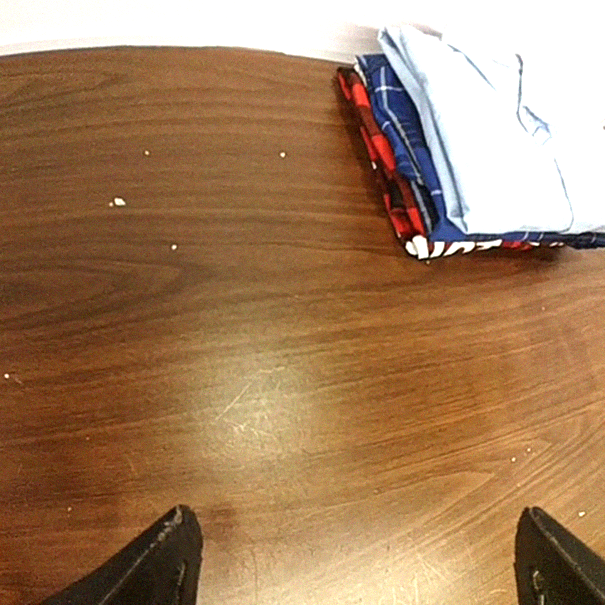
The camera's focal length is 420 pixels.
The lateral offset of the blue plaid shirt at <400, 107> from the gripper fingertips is 36 mm to the right.
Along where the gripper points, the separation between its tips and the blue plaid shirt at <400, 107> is 320 mm.
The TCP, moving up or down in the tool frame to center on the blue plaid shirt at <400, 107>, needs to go 112 mm up.
